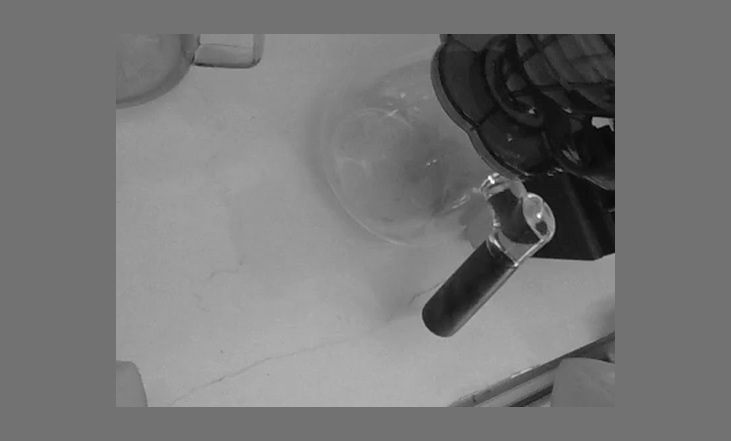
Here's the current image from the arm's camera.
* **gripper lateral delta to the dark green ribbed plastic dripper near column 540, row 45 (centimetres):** right by 7.6
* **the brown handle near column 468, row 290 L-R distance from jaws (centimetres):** right by 6.1
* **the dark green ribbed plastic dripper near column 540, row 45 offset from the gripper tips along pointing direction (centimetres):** 14.2
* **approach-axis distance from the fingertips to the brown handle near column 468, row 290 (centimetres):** 14.4
